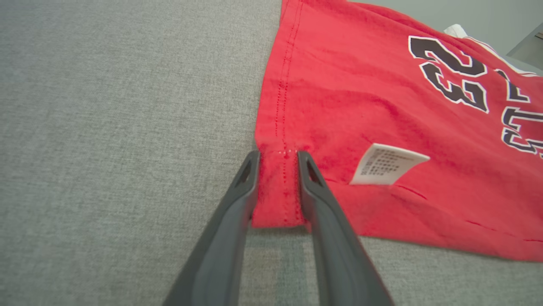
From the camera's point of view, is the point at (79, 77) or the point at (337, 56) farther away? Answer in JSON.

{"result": "point at (337, 56)"}

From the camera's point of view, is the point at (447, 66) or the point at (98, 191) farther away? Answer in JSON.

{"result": "point at (447, 66)"}

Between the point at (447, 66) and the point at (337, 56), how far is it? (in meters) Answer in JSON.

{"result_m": 0.125}

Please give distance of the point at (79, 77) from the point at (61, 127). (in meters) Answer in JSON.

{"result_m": 0.037}

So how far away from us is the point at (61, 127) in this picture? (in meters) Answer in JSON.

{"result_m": 0.107}

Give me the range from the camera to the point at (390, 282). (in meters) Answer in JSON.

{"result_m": 0.103}

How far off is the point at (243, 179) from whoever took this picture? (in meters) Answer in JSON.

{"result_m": 0.087}

